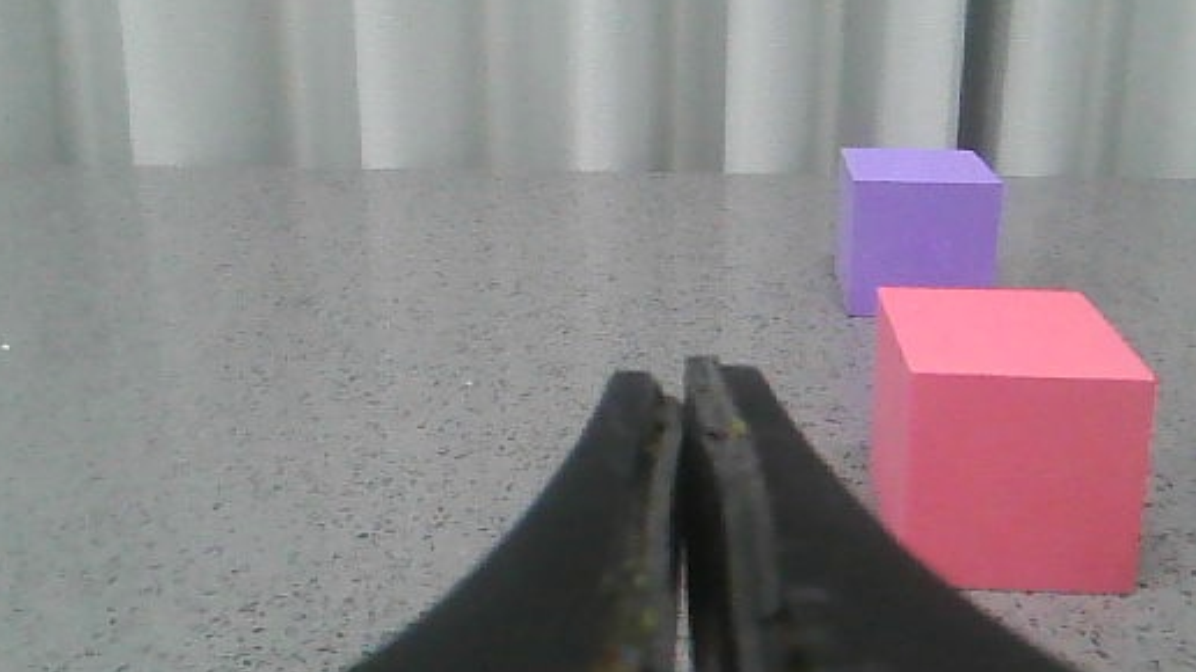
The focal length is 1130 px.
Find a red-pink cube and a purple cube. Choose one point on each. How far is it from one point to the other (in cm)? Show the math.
Red-pink cube: pixel (1014, 404), depth: about 27.8 cm
Purple cube: pixel (921, 212), depth: about 46.5 cm
Gap across the image: about 4.6 cm
Depth gap = 46.5 - 27.8 = 18.7 cm
Straight-line distance = sqrt(gap across the image^2 + depth gap^2) = sqrt(4.6^2 + 18.7^2) = 19.3 cm
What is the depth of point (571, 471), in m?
0.096
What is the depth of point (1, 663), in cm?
26.3
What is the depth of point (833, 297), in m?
0.498
